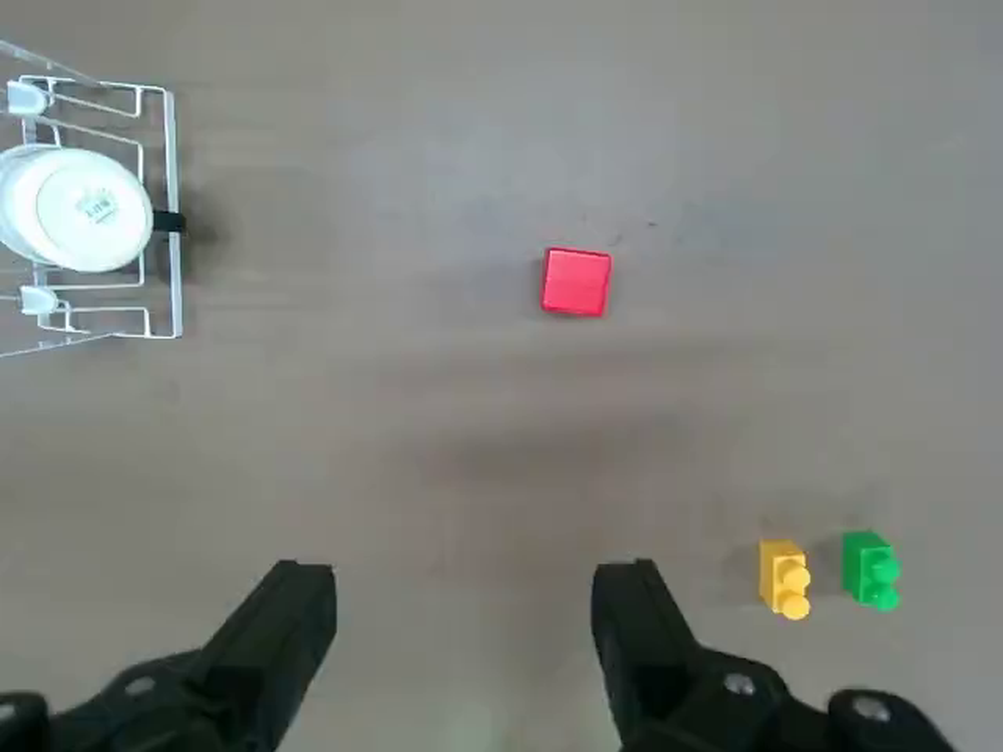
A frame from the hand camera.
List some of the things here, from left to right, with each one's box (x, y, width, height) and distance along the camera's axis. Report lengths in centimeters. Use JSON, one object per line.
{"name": "white wire rack", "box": [0, 41, 183, 316], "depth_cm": 55.4}
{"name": "red cube", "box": [541, 248, 72, 68], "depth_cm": 49.7}
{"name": "yellow toy brick", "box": [760, 540, 50, 80], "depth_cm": 59.1}
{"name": "green toy brick", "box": [843, 531, 58, 80], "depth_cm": 58.4}

